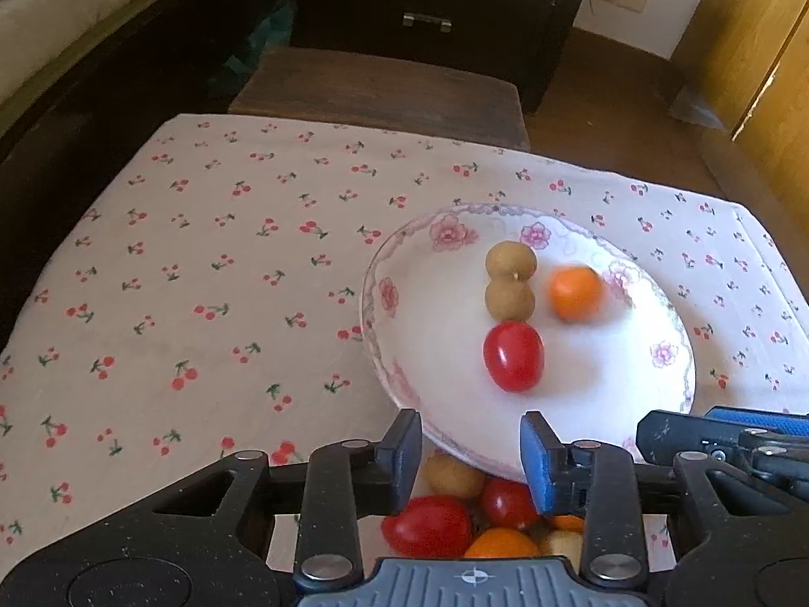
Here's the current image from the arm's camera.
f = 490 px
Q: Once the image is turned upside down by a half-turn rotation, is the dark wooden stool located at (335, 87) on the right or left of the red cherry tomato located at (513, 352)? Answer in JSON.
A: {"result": "right"}
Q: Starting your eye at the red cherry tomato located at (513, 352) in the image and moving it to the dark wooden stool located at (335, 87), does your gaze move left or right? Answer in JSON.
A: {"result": "left"}
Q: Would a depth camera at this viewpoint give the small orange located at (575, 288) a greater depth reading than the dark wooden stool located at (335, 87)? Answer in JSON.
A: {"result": "no"}
